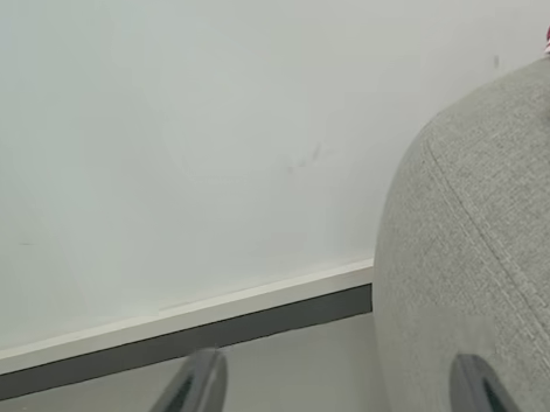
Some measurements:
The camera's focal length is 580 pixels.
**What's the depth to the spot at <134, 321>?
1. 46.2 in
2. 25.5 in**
2

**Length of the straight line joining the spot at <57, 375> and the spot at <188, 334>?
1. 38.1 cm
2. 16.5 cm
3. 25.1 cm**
2

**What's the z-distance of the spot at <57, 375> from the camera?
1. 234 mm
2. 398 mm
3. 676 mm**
3

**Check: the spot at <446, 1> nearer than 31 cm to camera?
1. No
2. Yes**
1

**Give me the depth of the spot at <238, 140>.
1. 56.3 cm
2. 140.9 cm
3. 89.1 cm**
1

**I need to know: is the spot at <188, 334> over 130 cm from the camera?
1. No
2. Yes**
1

